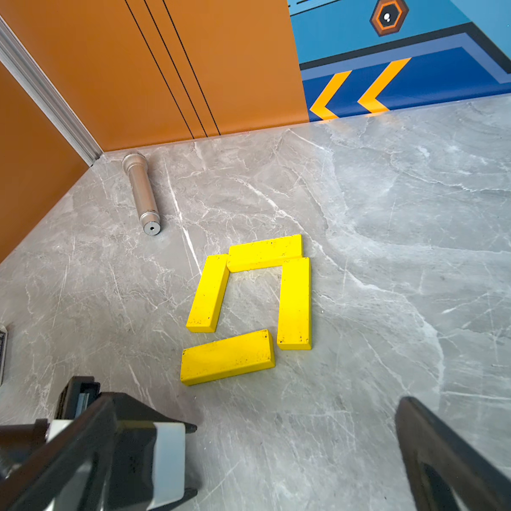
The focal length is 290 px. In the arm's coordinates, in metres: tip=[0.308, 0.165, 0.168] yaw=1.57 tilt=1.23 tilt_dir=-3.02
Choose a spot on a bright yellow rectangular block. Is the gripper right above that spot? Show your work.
Bright yellow rectangular block: pixel (205, 309)
Where the gripper would land: (329, 478)
Error right in the picture ≈ -0.108 m
Error up in the picture ≈ 0.139 m
Picture right, in the arm's axes = (cos(yaw), sin(yaw)) = (cos(1.57), sin(1.57)) = (0.001, 1.000)
Picture up, in the arm's axes = (-sin(yaw), cos(yaw)) = (-1.000, 0.001)
Move = error right × picture right + error up × picture up = -0.108 × (0.001, 1.000) + 0.139 × (-1.000, 0.001) = (-0.139, -0.108) m
Target = tip + move = (0.308, 0.165) + (-0.139, -0.108) = (0.169, 0.057) m
Length of the move = √((-0.139)² + (-0.108)²) = 0.176 m
Lined up (within 0.02 m)? 0.176 ≥ 0.02, so no
